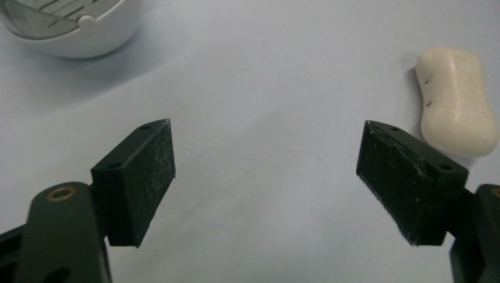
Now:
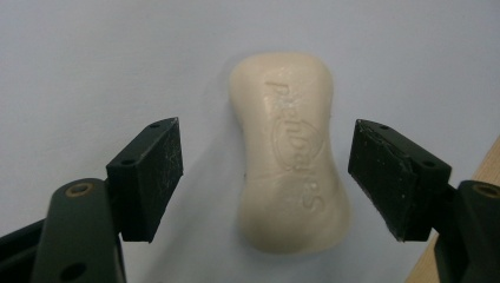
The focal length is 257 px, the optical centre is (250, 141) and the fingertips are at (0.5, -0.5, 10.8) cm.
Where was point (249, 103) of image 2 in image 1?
[441, 64]
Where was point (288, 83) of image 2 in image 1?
[466, 59]
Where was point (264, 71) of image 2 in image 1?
[451, 51]
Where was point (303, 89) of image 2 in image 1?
[474, 64]
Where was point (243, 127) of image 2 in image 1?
[429, 79]
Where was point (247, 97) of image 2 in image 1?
[438, 61]
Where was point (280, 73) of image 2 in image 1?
[460, 54]
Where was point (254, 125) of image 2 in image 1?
[445, 74]
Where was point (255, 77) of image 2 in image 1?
[446, 52]
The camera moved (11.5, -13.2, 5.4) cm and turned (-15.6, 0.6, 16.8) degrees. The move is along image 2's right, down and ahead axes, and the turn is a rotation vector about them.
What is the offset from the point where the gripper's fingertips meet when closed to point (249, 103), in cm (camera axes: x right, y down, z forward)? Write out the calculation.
Same point in image 1: (441, 64)
Lens distortion: small
Corrected for the turn = (441, 64) rotated by (15.6, -0.6, -16.8) degrees = (422, -83)
Parallax in y = -83 - 103 = -186 px
Pixels from centre = -83 - 141 = -224 px
Depth = (focal length · move down - pixels from centre · move ahead) / parallax = (257 · (-13.2) - (-224) · 5.4) / (-186) = (-3392.4 - (-1209.6)) / (-186) = -2182.8 / (-186) = 11.7 cm
Right of the camera = (x - centre x) · depth / focal length = (249 - 250) · 11.7 / 257 = 0.0 cm
Down from the camera = (y - centre y) · depth / focal length = (103 - 141) · 11.7 / 257 = -1.7 cm
From the fingertips = (right, down, depth) - fingertips = (0.0, -1.7, 11.7) - (0.5, -0.5, 10.8) = (-0.5, -1.2, 0.9) cm
Would closing now pinch that exact spot? maybe
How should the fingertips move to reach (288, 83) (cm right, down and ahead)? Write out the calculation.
Same point in image 1: (466, 59)
Lens distortion: small
Corrected for the turn = (466, 59) rotated by (15.6, -0.6, -16.8) degrees = (450, -99)
Parallax in y = -99 - 83 = -182 px
Pixels from centre = -99 - 141 = -240 px
Depth = (focal length · move down - pixels from centre · move ahead) / parallax = (257 · (-13.2) - (-240) · 5.4) / (-182) = (-3392.4 - (-1296)) / (-182) = -2096.4 / (-182) = 11.5 cm
Right of the camera = (x - centre x) · depth / focal length = (288 - 250) · 11.5 / 257 = 1.7 cm
Down from the camera = (y - centre y) · depth / focal length = (83 - 141) · 11.5 / 257 = -2.6 cm
From the fingertips = (right, down, depth) - fingertips = (1.7, -2.6, 11.5) - (0.5, -0.5, 10.8) = (1.2, -2.1, 0.7) cm
Would closing now pinch that exact spot? no
